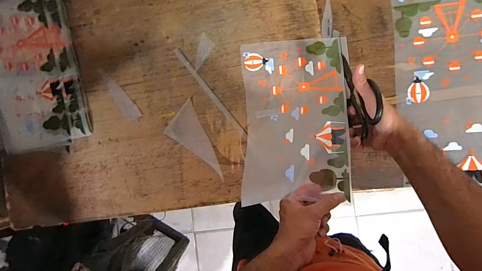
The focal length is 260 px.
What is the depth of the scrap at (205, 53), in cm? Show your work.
Opposite edges: (205, 33), (196, 71)
Actual size ~ 8.7 cm
Size in pixels = sqrt((205 - 196)**2 + (71 - 33)**2) = 39 px
Depth = focal length * actual size / size in pixels = 260 * 8.7 / 39 = 58.0 cm
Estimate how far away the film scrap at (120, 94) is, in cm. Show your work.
Opposite edges: (98, 70), (139, 118)
Actual size ~ 14.3 cm
Size in pixels = sqrt((139 - 98)**2 + (118 - 70)**2) = 63 px
Depth = focal length * actual size / size in pixels = 260 * 14.3 / 63 = 59.0 cm
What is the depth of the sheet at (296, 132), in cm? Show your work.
Opposite edges: (280, 40), (280, 199)
Actual size ~ 31.0 cm
Size in pixels = 199 - 40 = 159 px
Depth = focal length * actual size / size in pixels = 260 * 31.0 / 159 = 50.7 cm
